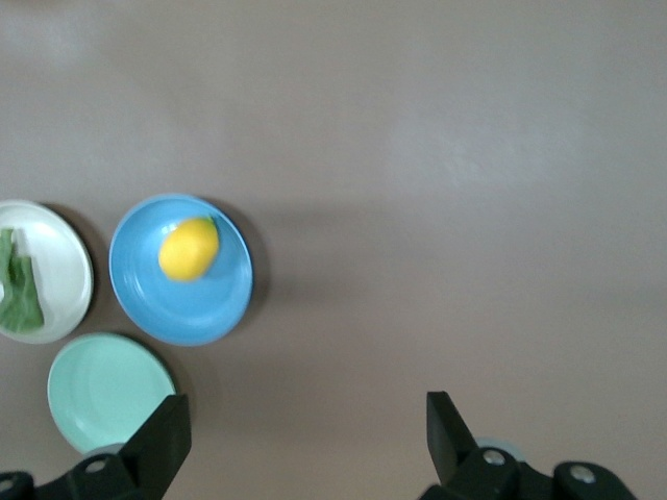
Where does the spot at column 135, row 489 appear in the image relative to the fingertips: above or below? below
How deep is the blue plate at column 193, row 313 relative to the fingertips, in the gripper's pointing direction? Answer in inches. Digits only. 15.3
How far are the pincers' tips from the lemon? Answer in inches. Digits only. 14.7
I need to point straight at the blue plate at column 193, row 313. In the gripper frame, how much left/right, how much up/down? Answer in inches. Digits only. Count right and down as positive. -7.2, 2.8
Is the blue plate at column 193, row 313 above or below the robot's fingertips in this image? above
